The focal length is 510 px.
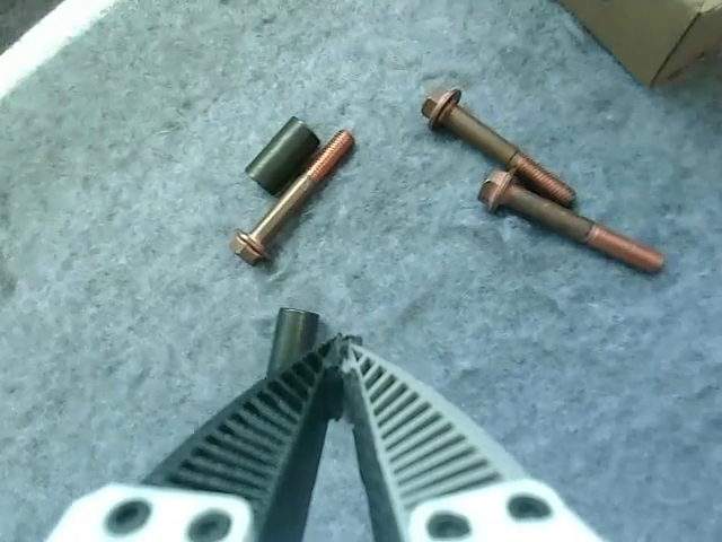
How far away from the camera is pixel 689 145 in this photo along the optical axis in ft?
0.68

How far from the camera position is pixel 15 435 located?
0.25 m

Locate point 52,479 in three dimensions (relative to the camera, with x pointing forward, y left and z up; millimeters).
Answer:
(242, 147, -100)

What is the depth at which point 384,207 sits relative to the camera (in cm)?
23.0

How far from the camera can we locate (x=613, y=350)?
19.9 cm

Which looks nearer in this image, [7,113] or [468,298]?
[468,298]

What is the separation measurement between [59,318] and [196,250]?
0.08 meters

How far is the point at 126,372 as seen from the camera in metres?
0.24

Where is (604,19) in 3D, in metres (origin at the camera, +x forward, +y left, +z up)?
(0.210, -0.100, 0.103)

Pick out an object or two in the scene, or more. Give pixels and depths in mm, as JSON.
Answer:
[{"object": "loose sleeve", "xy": [283, 154], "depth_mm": 230}]

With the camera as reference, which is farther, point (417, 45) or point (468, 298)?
point (417, 45)

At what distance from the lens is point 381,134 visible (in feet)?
0.78

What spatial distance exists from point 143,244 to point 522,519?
22.8cm

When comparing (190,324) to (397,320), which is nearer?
(397,320)

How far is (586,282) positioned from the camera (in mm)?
206

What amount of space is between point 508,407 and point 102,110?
0.838 ft

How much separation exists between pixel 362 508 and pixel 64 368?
0.16m

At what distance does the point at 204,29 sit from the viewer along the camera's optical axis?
0.27m
